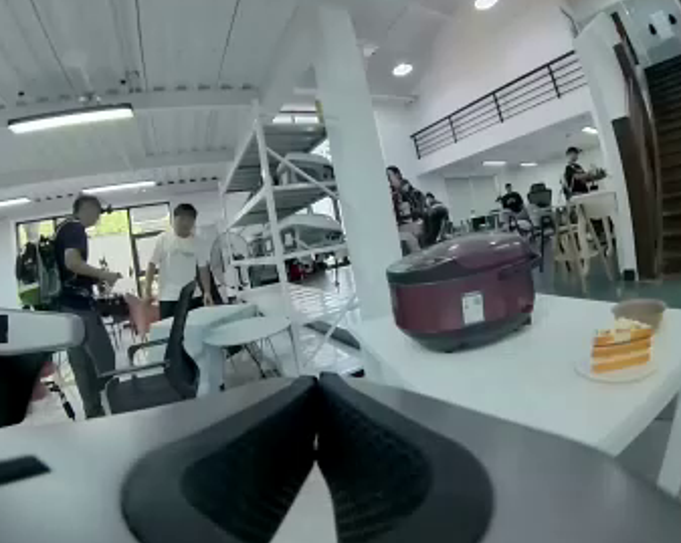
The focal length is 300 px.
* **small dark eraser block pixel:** No small dark eraser block in this image
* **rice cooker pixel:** <463, 289>
